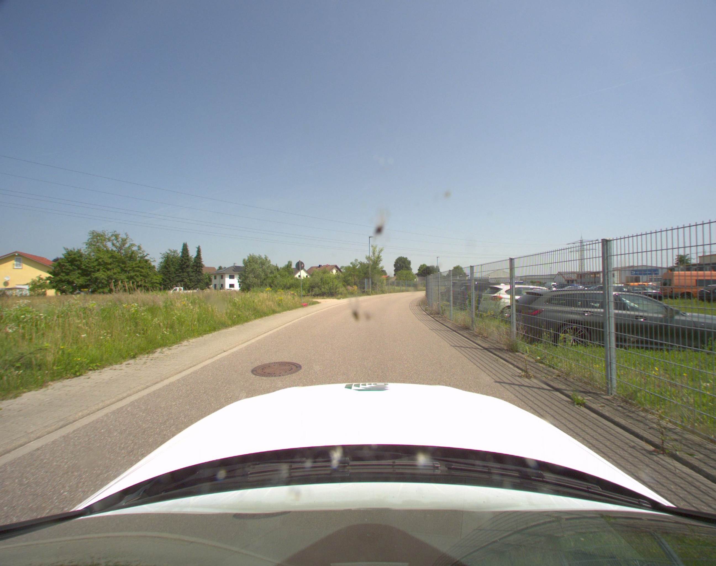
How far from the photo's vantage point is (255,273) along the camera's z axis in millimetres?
56080

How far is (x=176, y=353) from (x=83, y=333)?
1.62 meters

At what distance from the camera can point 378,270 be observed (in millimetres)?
36825

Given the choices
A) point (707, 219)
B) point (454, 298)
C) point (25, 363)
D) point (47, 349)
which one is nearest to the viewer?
point (707, 219)

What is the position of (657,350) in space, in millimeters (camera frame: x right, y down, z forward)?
(6080, 1407, 5535)

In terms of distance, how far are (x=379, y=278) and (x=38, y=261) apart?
71.5 metres

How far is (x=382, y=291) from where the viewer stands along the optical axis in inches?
1588

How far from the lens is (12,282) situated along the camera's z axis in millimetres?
53410

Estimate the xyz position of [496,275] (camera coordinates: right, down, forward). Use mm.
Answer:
(3420, -142, 6864)

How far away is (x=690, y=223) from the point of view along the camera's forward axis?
8.64 ft

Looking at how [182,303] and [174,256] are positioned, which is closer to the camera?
[182,303]

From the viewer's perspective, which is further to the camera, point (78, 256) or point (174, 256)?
point (174, 256)

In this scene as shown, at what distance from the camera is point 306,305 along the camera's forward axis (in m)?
17.3

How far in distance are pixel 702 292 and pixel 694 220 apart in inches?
27.5

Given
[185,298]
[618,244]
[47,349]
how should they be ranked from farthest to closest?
[185,298], [47,349], [618,244]

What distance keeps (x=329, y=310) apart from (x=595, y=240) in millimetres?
12857

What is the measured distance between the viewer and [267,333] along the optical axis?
802cm

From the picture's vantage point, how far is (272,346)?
6.36 metres

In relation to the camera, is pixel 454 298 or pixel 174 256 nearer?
pixel 454 298

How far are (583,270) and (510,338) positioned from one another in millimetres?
2470

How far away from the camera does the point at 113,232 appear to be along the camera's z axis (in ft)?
212

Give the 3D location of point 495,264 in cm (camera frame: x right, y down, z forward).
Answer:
(342, -44, 690)

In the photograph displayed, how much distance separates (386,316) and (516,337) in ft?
22.6
